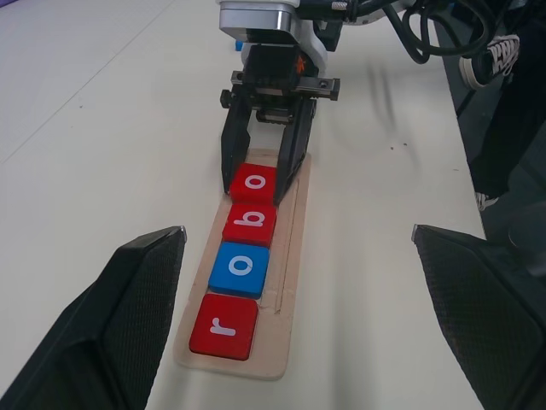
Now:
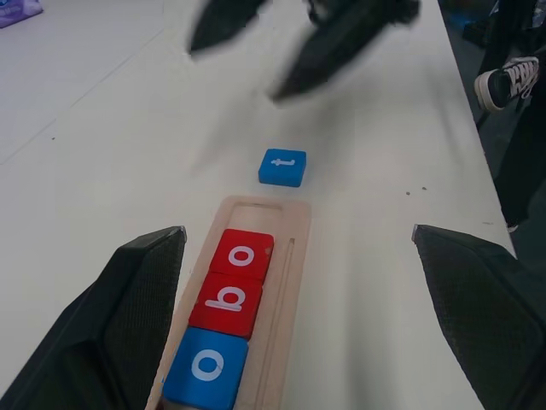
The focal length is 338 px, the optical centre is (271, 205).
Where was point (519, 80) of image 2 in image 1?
[500, 58]
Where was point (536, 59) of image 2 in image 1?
[517, 37]
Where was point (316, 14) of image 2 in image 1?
out of view
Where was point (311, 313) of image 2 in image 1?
[315, 237]
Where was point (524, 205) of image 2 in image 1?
[504, 178]
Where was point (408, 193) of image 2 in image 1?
[392, 148]
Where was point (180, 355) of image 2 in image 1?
[216, 265]
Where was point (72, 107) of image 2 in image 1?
[92, 79]
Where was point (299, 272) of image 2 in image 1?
[304, 207]
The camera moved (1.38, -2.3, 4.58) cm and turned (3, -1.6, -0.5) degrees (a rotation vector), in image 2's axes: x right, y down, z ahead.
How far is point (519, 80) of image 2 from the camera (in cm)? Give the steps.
Match in image 1: (500, 58)
Lens distortion: too large to triangulate
Estimated depth: about 82.8 cm
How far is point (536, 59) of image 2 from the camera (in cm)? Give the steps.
Match in image 1: (517, 37)
Lens distortion: too large to triangulate
Estimated depth: about 82.4 cm
